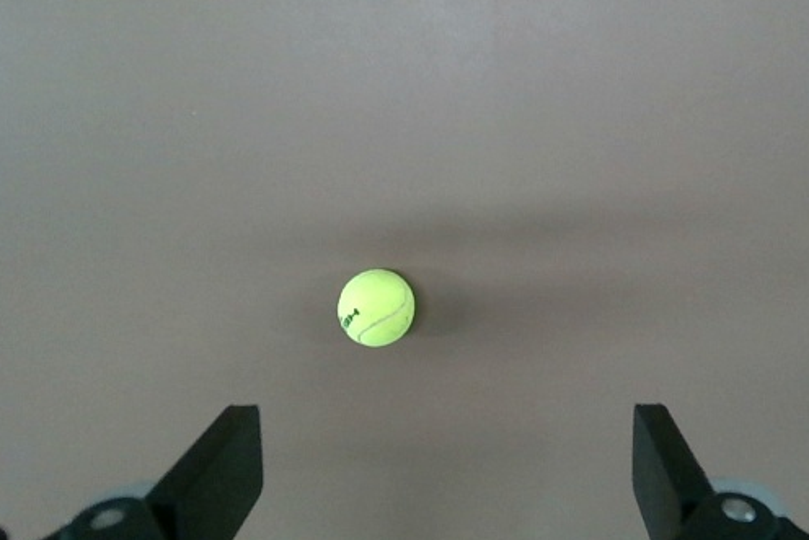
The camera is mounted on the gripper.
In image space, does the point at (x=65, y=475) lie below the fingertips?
Yes
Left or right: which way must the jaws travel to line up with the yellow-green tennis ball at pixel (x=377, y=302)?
Left
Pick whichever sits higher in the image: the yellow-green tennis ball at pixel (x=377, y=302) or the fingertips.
The yellow-green tennis ball at pixel (x=377, y=302)
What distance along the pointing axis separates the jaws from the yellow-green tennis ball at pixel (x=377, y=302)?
36.7 cm
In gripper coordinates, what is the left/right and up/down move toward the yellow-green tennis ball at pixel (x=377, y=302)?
8.5 cm left, then 7.6 cm down
